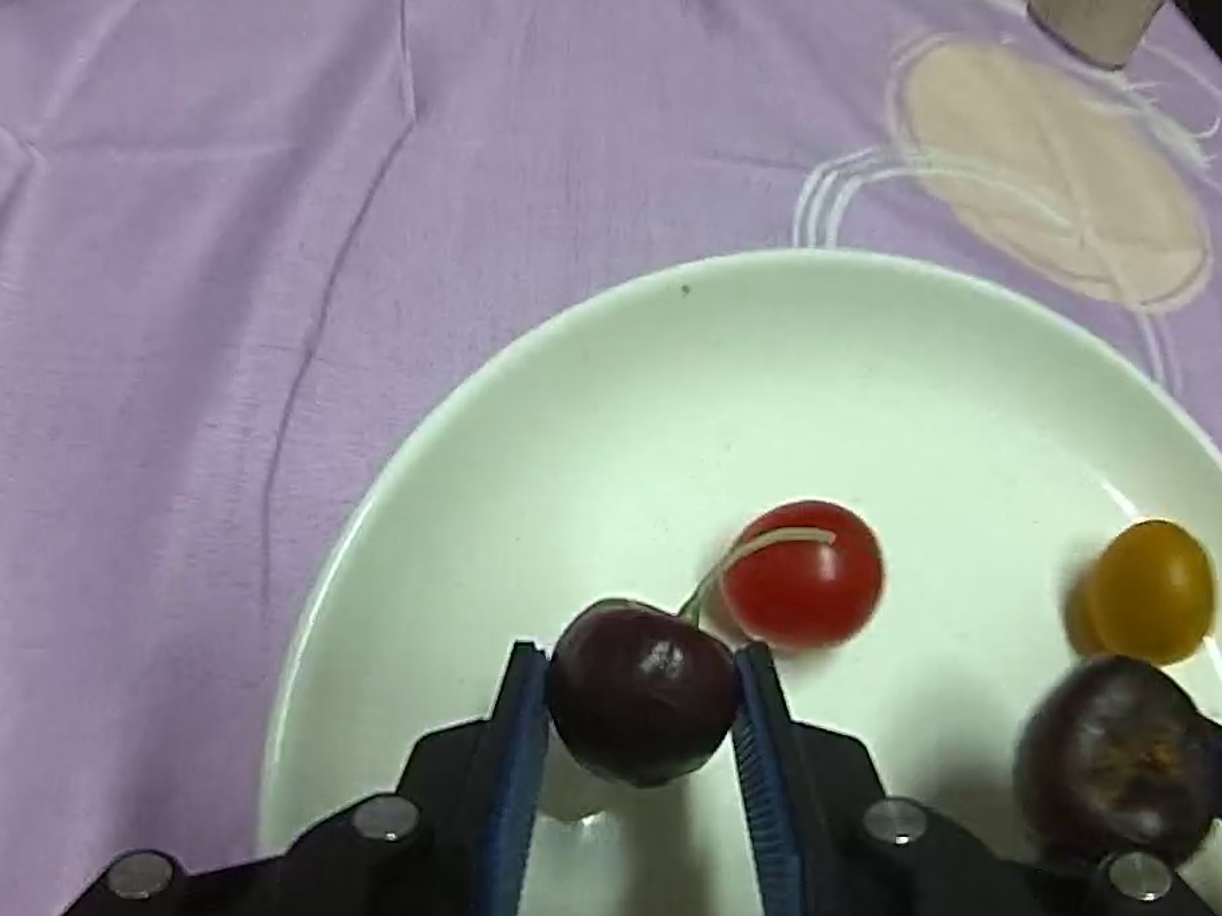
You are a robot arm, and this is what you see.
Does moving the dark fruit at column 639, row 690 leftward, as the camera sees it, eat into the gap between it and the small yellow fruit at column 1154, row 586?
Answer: No.
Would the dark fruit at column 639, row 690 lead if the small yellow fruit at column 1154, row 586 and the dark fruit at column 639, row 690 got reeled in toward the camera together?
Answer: Yes.
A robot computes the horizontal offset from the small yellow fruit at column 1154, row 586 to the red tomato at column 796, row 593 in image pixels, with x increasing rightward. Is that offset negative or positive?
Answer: Negative.
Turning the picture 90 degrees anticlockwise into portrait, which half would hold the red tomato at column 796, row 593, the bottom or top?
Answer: Top.
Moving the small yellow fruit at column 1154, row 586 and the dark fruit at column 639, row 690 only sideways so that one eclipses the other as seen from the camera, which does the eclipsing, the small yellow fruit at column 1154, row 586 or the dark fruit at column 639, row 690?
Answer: The dark fruit.
